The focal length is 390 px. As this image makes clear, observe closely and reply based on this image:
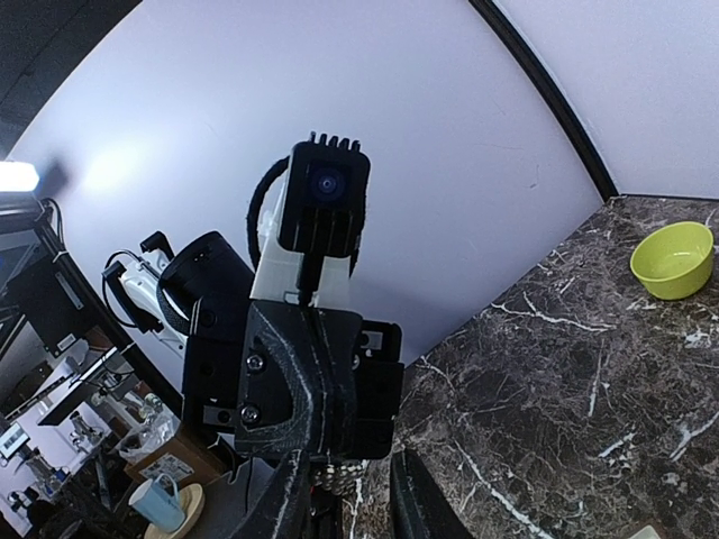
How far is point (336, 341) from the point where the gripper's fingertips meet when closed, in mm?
45

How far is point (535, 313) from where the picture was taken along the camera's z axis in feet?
1.79

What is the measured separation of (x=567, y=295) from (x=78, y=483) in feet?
11.83

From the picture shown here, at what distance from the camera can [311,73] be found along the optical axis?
63.9 cm

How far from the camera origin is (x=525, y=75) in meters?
0.66

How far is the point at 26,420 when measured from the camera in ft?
8.11

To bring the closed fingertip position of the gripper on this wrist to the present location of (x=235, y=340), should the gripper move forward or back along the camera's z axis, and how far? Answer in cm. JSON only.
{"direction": "forward", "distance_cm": 6.8}

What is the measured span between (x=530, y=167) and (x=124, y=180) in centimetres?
80.3

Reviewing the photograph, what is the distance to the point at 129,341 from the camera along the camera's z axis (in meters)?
0.71

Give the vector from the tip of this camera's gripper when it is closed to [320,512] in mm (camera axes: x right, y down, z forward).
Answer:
(-40, 287, 372)

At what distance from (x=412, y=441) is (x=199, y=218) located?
527mm

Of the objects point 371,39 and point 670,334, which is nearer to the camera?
point 670,334

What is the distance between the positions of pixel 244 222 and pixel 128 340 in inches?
14.33

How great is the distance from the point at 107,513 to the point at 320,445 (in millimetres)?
3669

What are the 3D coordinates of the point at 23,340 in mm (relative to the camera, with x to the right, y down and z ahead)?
(-3743, 809, 3275)

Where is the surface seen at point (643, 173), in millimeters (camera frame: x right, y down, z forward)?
(548, -180, 557)

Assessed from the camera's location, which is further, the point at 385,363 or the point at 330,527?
the point at 330,527

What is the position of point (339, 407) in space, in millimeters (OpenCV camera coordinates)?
(-2, 34, 92)

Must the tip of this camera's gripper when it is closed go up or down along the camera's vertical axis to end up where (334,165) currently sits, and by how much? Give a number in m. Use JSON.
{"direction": "up", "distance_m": 0.098}

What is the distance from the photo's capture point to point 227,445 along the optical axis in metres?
0.77

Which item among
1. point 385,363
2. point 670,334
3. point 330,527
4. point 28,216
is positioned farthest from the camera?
point 28,216

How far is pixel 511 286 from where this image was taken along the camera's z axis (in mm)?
674

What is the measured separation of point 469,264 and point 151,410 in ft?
2.73

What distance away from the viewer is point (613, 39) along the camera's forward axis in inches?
16.42

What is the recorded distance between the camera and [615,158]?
616 mm

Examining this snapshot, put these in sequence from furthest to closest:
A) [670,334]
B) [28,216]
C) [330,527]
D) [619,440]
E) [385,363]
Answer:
[28,216]
[330,527]
[670,334]
[619,440]
[385,363]

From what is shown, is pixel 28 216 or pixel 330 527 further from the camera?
pixel 28 216
